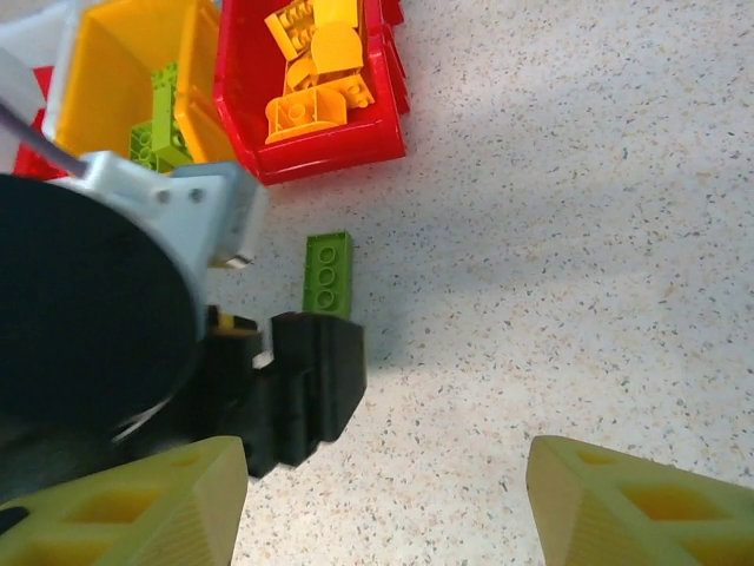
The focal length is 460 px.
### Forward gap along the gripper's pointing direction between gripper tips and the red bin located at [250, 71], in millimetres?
309 millimetres

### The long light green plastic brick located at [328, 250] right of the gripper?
no

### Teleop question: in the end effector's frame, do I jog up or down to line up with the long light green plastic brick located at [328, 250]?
down

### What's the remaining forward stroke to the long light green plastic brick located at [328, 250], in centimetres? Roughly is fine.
24 centimetres

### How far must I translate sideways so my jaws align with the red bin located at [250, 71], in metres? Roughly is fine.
0.10 metres to the left

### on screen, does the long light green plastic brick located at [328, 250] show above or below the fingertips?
above

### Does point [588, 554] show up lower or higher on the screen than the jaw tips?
lower

